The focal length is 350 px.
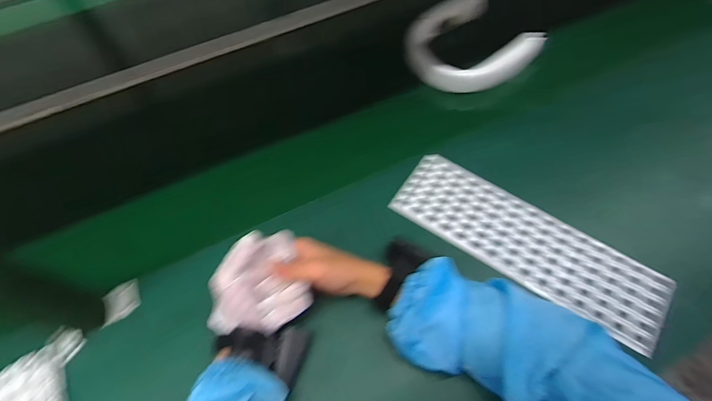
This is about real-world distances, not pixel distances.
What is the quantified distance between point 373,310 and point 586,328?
22.9cm

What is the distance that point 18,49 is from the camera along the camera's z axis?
42.49 inches

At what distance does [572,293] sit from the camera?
44.1cm

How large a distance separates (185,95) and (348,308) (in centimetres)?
72.6

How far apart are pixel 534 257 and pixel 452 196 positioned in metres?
0.135

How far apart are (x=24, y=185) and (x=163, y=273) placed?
0.715ft

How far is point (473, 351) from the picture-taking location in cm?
36.2

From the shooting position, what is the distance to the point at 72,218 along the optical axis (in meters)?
0.509

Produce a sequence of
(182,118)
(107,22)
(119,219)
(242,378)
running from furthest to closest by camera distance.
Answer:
(107,22) → (182,118) → (119,219) → (242,378)

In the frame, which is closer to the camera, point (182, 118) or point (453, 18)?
point (453, 18)

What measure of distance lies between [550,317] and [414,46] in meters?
0.509

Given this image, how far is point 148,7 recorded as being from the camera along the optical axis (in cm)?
104.0

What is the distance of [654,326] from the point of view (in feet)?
1.381

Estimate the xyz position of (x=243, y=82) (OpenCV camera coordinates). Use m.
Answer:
(-0.287, -0.301, 0.900)

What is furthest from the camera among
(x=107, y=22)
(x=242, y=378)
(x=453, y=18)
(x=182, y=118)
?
(x=107, y=22)

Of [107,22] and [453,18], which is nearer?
[453,18]

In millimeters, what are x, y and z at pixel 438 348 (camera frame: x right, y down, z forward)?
(88, 158, 375)

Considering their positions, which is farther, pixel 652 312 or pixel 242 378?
pixel 652 312

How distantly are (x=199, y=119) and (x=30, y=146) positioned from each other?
456 millimetres

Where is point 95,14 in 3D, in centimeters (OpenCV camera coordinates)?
(-71.1, -50.9, 96.2)

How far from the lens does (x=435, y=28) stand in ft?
2.133

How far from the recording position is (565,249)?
1.544 ft

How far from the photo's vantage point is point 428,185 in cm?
53.1
